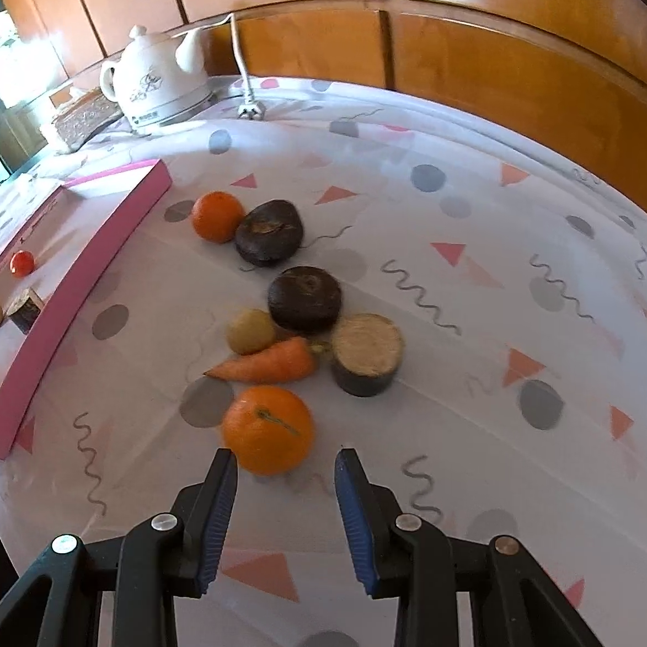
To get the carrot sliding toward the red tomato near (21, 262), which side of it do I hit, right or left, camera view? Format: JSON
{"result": "right"}
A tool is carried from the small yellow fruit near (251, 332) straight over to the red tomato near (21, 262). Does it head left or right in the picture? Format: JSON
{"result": "left"}
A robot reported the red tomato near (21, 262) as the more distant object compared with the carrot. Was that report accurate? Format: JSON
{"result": "yes"}
